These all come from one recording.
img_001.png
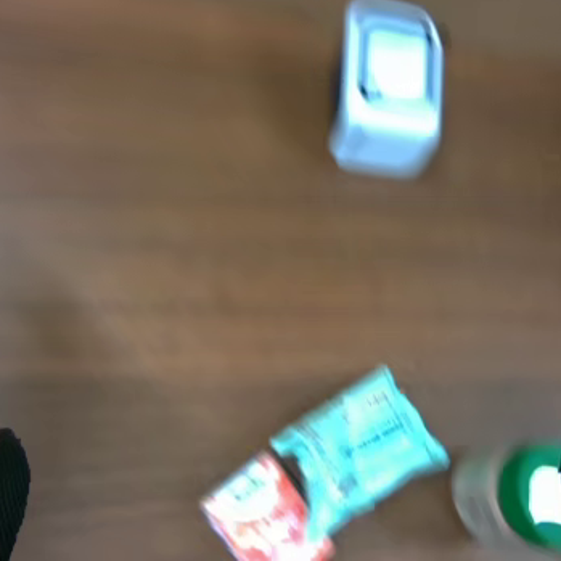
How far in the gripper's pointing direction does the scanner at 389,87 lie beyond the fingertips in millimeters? 409 mm
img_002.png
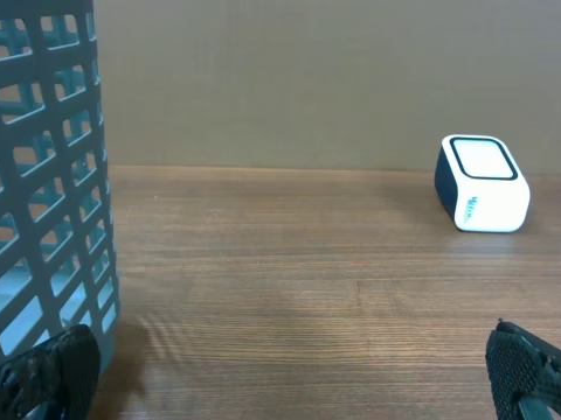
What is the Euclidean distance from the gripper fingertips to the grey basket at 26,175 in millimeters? 139 mm
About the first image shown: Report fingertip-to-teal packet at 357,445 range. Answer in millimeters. 299 mm
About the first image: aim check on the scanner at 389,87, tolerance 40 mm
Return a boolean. false
